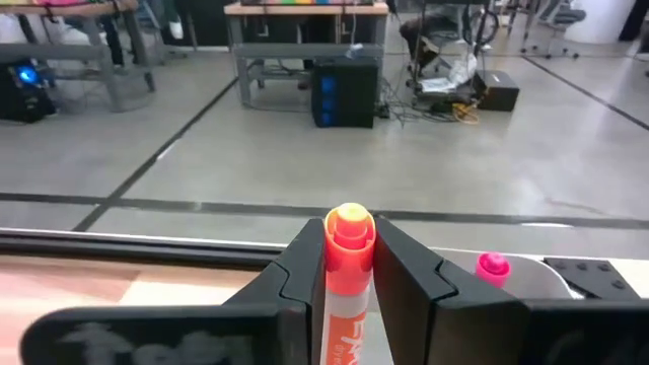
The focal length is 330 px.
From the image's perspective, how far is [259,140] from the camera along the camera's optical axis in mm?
2458

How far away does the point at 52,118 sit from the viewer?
2.847 m

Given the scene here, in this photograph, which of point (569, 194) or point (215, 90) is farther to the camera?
point (215, 90)

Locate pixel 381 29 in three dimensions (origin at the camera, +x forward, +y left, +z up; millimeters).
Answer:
(2550, -460, 1165)

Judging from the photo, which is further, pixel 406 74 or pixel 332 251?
pixel 406 74

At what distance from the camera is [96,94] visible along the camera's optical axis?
3.221 meters

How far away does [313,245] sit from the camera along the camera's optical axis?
0.273ft

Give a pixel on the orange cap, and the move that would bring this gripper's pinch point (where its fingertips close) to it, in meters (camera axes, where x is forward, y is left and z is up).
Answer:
(349, 225), offset (-0.015, 0.003, 0.005)

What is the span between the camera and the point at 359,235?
0.095 m

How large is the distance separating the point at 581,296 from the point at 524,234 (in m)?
1.534

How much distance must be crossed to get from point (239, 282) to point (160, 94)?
3.478m

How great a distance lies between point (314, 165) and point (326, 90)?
2.129 ft

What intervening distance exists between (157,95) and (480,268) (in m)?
3.674

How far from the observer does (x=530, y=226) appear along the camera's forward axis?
5.432ft

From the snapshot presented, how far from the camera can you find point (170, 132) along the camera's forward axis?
8.489 feet

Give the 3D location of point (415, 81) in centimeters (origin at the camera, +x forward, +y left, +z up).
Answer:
(305.3, -85.9, 91.2)

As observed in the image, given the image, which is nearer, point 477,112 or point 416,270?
point 416,270

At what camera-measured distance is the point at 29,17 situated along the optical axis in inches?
114.84
